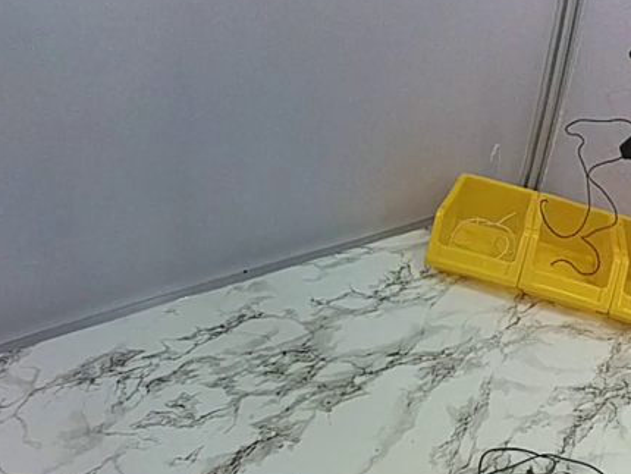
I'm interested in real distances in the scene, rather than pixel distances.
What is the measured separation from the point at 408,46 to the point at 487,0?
0.500ft

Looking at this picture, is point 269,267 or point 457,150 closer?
point 269,267

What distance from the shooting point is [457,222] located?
0.69 metres

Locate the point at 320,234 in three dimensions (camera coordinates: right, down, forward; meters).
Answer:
(0.007, -0.004, 0.682)

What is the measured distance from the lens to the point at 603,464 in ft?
1.22

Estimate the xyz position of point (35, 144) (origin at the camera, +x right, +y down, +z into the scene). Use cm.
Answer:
(-28.2, -9.2, 44.0)

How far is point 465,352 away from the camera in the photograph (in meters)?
0.51

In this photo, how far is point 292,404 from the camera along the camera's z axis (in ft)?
1.48

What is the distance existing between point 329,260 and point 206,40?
31.9 centimetres

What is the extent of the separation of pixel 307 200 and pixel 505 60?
377 millimetres

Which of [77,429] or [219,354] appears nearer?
[77,429]

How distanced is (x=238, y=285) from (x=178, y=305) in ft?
0.26

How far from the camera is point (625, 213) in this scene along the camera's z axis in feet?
2.29

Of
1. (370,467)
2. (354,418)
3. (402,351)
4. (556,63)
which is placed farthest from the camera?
(556,63)

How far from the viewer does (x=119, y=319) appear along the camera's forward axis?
545 millimetres

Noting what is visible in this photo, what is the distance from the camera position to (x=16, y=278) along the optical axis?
19.30 inches

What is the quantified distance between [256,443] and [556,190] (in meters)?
0.69

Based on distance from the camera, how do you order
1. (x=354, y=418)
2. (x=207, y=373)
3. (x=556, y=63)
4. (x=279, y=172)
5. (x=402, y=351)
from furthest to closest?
(x=556, y=63) > (x=279, y=172) > (x=402, y=351) > (x=207, y=373) > (x=354, y=418)

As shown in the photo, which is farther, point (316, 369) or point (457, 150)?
point (457, 150)

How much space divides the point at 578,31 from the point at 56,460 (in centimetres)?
91.8

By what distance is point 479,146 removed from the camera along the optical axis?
0.76 m

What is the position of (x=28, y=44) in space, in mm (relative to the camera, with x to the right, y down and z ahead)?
(-273, -178, 391)

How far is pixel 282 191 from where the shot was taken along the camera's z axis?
2.026ft
